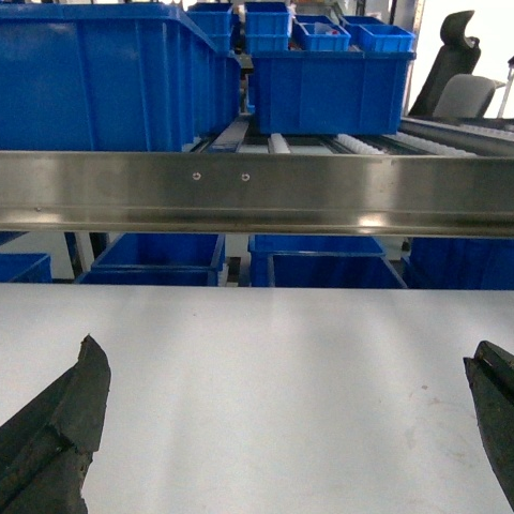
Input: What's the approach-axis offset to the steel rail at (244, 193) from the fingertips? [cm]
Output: 42 centimeters.
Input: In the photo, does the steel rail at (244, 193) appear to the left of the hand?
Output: Yes.
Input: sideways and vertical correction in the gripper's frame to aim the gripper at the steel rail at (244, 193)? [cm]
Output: 1 centimeter left, 12 centimeters down.
